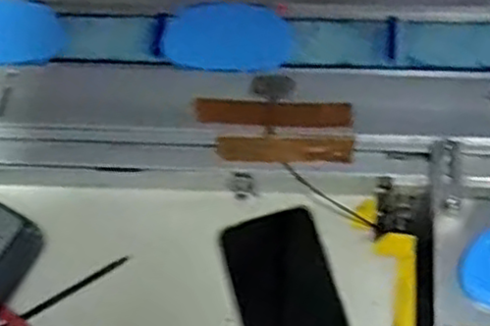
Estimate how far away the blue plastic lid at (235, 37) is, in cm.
59.2
